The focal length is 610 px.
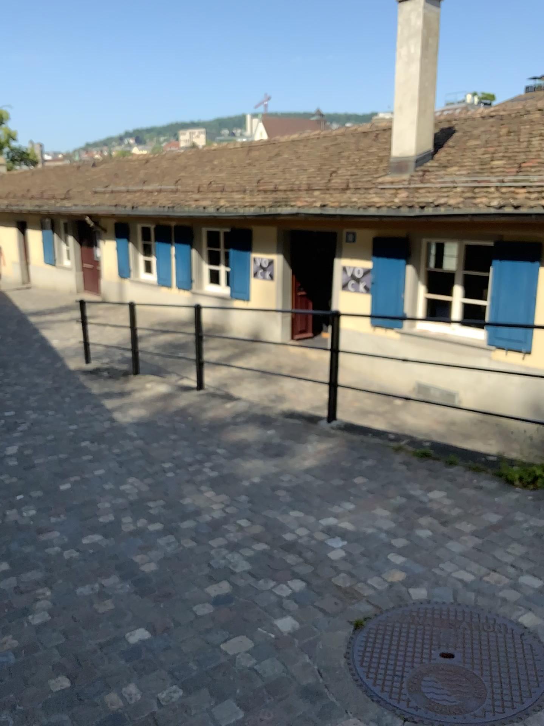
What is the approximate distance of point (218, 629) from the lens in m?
2.49

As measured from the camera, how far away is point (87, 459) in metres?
4.75

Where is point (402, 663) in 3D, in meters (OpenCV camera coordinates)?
(0.47, 1.09, 2.21)

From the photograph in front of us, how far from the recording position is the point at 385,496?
3.76 metres

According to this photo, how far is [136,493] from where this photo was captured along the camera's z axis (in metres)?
4.02

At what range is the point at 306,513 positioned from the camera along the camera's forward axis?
141 inches

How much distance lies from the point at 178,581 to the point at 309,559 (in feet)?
2.11

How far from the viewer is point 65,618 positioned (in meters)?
2.64

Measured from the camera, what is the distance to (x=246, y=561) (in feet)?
10.0

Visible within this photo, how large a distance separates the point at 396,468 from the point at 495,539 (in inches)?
45.6

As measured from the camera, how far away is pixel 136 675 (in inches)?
88.5

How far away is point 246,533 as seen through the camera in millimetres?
3367

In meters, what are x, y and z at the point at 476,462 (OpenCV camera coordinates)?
(1.38, 0.69, 4.17)

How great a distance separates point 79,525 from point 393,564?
1829 millimetres

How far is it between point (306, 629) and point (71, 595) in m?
1.13

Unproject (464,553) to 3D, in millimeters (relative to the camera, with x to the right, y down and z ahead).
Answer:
(937, 939, 2996)
